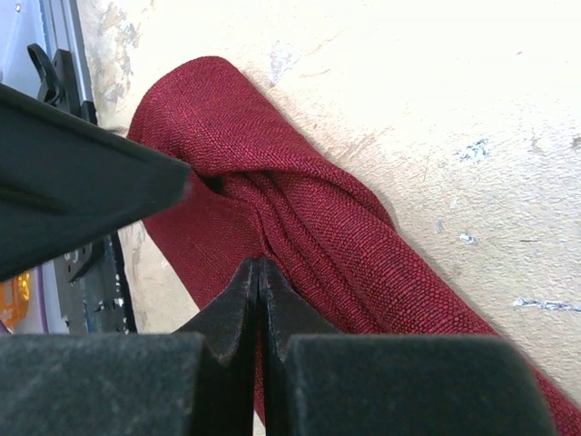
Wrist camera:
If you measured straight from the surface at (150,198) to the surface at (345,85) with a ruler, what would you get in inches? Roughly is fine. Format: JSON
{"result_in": 3}

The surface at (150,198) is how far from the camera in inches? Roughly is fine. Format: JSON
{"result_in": 4}

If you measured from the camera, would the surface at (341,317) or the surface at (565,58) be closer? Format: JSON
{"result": "surface at (565,58)"}

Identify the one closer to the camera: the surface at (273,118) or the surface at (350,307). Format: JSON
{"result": "surface at (350,307)"}

